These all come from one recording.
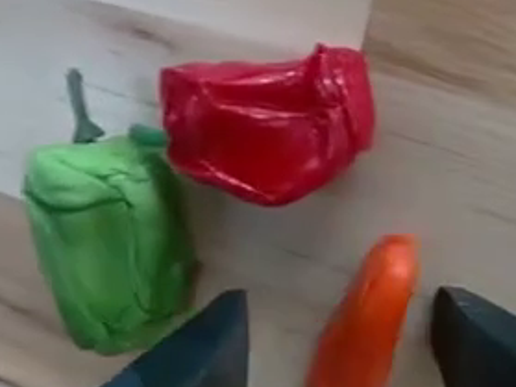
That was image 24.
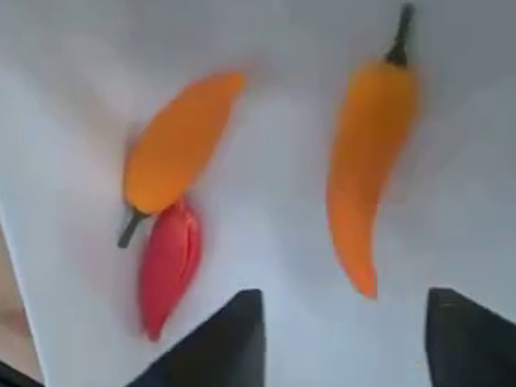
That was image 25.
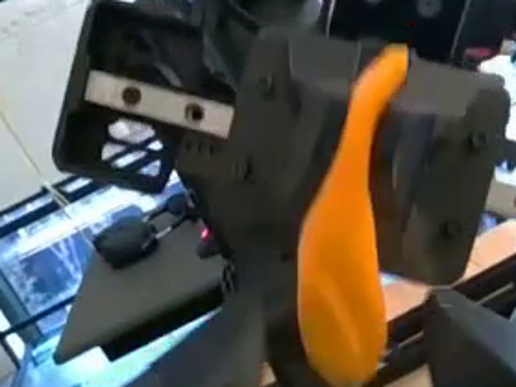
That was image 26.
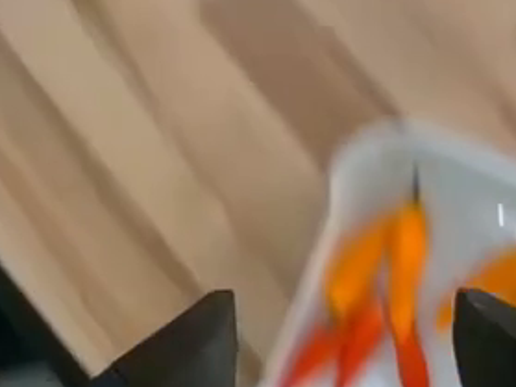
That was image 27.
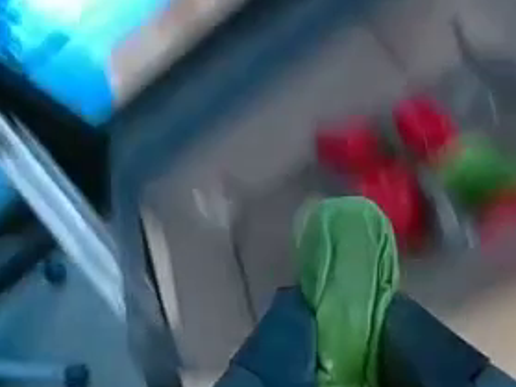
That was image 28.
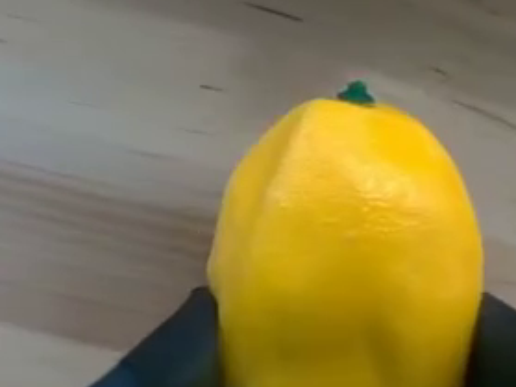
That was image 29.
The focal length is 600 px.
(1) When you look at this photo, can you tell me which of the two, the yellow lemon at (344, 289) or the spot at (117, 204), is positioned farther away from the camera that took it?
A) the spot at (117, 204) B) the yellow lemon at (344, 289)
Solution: A) the spot at (117, 204)
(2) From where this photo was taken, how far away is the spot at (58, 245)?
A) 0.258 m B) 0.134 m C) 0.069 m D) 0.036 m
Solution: B) 0.134 m
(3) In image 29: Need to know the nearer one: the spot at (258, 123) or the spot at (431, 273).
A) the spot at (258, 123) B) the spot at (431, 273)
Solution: B) the spot at (431, 273)
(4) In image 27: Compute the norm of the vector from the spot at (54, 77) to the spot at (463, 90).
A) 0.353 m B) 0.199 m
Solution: B) 0.199 m
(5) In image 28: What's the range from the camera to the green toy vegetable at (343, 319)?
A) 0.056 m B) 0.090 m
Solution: B) 0.090 m
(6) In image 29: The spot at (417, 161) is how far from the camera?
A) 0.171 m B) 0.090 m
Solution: B) 0.090 m
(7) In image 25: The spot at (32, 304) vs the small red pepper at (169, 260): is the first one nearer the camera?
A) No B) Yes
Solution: B) Yes
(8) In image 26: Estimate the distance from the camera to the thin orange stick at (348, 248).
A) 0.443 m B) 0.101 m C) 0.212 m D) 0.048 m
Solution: B) 0.101 m
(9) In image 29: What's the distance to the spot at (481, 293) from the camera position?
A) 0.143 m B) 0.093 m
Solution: B) 0.093 m
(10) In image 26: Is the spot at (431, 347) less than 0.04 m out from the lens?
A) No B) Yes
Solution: A) No
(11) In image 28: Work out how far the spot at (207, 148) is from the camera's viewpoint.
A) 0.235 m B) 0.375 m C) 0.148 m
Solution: B) 0.375 m
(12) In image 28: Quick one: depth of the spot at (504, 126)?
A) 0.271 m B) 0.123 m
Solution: A) 0.271 m
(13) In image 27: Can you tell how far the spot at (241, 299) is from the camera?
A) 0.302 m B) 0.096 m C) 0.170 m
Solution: A) 0.302 m
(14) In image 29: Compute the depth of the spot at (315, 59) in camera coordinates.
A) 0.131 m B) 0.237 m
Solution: A) 0.131 m
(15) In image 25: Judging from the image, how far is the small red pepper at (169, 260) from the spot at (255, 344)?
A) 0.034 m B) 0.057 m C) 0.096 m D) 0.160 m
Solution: C) 0.096 m
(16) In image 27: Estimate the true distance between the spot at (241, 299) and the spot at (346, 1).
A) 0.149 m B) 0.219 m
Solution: A) 0.149 m
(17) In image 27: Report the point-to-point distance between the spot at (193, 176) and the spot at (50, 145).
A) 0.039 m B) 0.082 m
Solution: B) 0.082 m
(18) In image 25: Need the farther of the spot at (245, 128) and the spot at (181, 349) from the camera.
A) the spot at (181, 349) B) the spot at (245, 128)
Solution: B) the spot at (245, 128)
